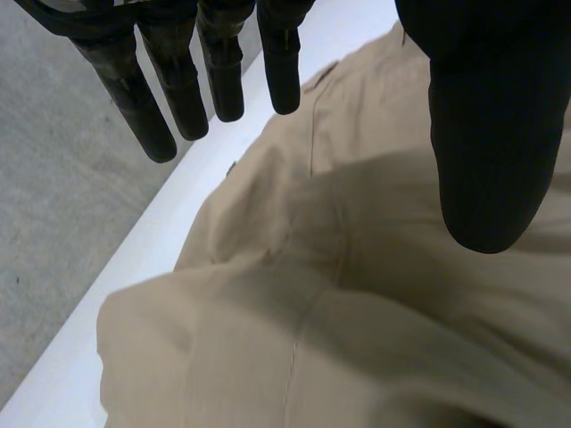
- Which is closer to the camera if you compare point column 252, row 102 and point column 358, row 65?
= point column 358, row 65
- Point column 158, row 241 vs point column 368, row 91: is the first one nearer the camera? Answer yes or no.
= No
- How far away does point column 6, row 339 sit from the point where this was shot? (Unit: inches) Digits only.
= 22.0
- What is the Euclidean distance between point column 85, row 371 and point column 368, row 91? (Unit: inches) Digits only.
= 20.1
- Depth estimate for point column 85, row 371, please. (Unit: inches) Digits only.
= 18.5
